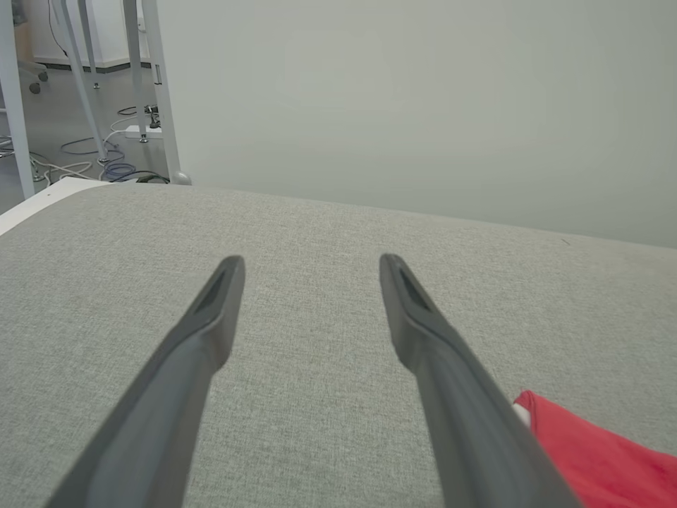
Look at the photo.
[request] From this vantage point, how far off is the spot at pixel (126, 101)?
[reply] 199.6 cm.
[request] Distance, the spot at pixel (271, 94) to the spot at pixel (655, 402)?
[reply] 61.5 cm.
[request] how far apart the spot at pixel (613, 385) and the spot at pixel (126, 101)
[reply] 255.5 cm.
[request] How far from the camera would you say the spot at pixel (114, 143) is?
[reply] 145.4 cm.
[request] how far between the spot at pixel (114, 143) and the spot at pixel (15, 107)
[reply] 69.7 cm.
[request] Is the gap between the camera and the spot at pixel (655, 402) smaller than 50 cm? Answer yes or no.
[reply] Yes.
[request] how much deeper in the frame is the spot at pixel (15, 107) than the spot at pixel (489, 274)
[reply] 44.5 cm.
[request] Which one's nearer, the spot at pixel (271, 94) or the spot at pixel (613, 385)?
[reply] The spot at pixel (613, 385).
